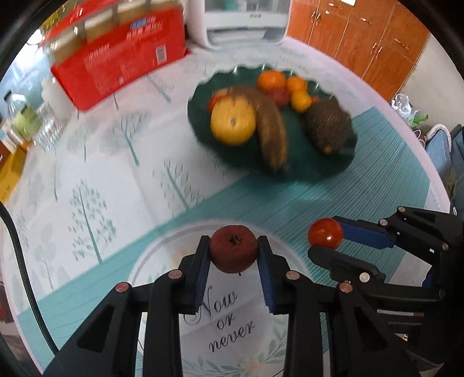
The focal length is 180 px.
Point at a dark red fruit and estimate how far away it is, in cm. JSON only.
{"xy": [234, 249], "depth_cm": 10.3}
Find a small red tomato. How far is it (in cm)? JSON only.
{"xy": [326, 232], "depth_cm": 11.2}
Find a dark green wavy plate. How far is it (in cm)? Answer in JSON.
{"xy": [306, 165], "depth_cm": 19.8}
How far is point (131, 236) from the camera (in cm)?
17.2
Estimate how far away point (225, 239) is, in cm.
10.7
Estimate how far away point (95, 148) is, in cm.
21.8
